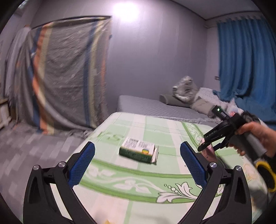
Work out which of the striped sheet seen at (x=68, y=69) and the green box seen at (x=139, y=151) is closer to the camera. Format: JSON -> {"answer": "green box"}
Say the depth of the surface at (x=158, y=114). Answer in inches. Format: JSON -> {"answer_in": 46.0}
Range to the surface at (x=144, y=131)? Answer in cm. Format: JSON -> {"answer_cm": 45.8}
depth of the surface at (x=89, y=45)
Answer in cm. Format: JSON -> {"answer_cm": 102.3}
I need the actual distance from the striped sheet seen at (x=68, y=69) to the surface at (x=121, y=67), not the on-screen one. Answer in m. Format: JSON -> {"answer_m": 0.921}
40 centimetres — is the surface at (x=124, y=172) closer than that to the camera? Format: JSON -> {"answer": true}
